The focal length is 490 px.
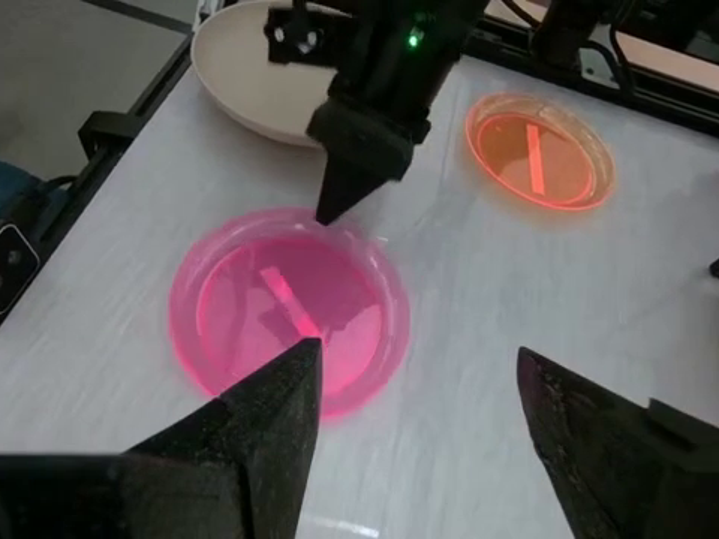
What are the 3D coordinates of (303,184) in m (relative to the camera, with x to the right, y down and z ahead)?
(-0.045, -0.067, 0.389)

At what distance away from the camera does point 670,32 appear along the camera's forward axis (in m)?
2.267

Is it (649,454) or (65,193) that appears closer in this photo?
(649,454)

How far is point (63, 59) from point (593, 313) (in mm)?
1763

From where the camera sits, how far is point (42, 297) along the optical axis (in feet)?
0.972

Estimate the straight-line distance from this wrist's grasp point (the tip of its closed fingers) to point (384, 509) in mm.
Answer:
200

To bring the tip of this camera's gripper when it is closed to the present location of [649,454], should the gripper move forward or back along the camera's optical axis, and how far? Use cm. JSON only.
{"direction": "back", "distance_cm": 4.8}

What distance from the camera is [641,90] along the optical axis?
0.555 meters

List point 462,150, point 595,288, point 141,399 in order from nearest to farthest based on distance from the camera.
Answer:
point 141,399 < point 595,288 < point 462,150

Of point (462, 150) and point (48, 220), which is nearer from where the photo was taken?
point (48, 220)

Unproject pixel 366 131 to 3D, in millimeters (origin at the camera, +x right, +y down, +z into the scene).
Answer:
(3, -67, 236)

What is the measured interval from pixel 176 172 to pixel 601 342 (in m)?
0.348

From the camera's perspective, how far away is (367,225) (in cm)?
38.2

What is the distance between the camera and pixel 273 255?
0.344 metres

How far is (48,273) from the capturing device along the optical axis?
30.5 cm

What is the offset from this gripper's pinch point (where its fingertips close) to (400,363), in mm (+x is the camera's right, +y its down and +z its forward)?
(15, 43, 214)

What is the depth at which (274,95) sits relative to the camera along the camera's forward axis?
440 millimetres

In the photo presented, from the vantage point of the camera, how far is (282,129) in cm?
37.8

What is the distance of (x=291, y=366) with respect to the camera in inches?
3.58

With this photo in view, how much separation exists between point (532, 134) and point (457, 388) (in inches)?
11.53

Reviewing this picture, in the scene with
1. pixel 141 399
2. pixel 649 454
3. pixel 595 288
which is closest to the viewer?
pixel 649 454

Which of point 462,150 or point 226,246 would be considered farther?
point 462,150

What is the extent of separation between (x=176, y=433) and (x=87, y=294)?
10.98 inches

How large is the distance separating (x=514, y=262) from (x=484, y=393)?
0.389ft

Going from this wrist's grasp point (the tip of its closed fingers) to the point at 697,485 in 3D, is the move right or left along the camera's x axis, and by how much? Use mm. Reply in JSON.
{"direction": "right", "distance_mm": 26}

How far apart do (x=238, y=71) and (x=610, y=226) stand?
0.369 m

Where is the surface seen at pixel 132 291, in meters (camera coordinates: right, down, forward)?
(-0.145, 0.014, 0.311)
